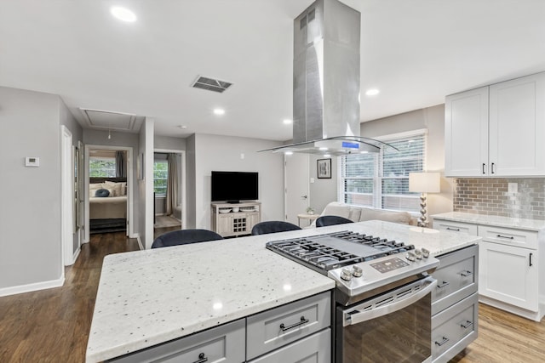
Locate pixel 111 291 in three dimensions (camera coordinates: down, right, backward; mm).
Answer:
(457, -671, -1076)

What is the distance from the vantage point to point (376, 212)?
4.16 meters

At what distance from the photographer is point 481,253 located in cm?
277

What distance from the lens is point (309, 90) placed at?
1685 millimetres

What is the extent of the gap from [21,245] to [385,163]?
5295 mm

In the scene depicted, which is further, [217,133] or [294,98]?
[217,133]

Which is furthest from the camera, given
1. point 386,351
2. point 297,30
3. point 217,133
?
point 217,133

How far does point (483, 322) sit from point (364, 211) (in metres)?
2.14

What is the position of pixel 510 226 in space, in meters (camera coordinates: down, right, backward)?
(0.45, 2.35, -2.55)

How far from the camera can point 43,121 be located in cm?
322

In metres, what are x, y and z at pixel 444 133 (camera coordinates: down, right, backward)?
(-0.67, 2.42, -3.64)

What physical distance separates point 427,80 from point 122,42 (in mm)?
3011

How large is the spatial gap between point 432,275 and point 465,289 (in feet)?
1.72

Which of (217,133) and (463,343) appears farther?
(217,133)

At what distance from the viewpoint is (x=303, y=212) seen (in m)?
6.34

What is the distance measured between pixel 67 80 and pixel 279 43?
240cm

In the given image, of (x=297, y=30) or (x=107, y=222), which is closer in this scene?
(x=297, y=30)

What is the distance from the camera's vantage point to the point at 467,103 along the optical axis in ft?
10.2

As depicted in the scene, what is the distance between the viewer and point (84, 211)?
553cm

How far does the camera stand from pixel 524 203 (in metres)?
2.92

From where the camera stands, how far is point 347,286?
1.11 meters

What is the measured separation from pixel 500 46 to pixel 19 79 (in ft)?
15.3

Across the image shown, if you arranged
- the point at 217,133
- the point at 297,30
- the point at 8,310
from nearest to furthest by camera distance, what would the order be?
the point at 297,30, the point at 8,310, the point at 217,133
